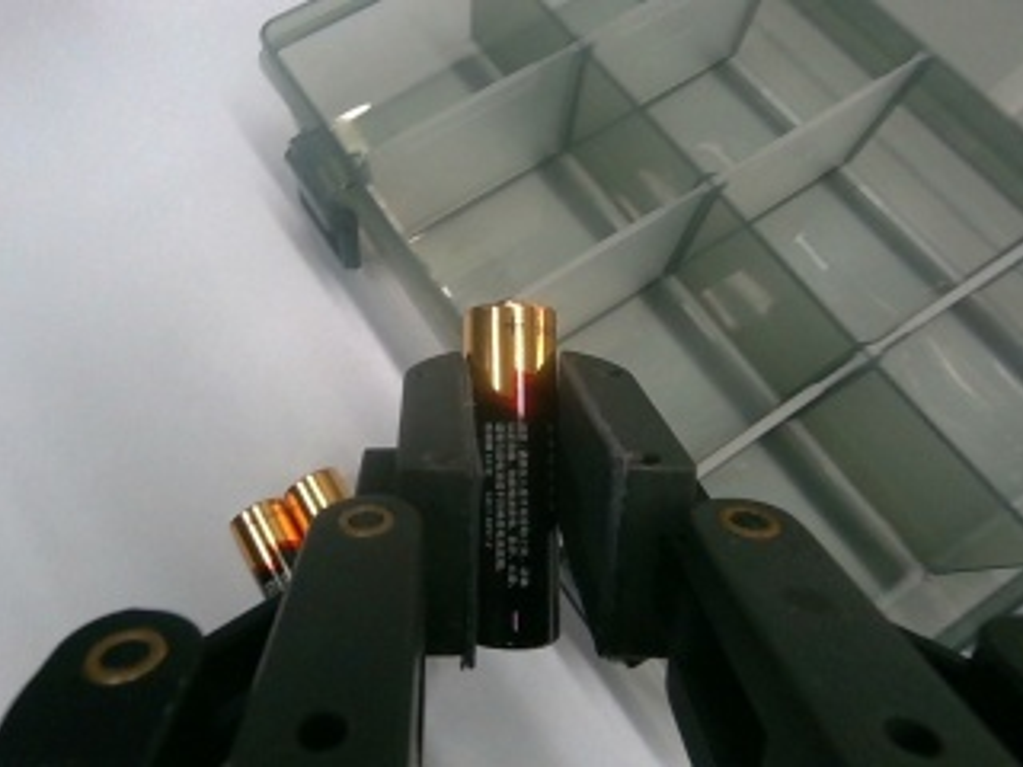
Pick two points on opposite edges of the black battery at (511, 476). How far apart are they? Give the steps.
Actual span ~ 4.8 cm
Edges: (509, 301), (513, 647)
Span in pixels = sqrt((513 - 509)**2 + (647 - 301)**2) = 346 px
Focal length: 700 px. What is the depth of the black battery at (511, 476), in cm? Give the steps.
Depth = focal length * actual span / span in pixels = 700 * 4.8 / 346 = 9.7 cm
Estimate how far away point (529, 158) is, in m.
0.197
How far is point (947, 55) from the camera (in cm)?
20.7
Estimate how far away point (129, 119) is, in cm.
21.9
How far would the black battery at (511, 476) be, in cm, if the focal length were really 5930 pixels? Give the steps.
Depth = focal length * actual span / span in pixels = 5930 * 4.8 / 346 = 82.3 cm
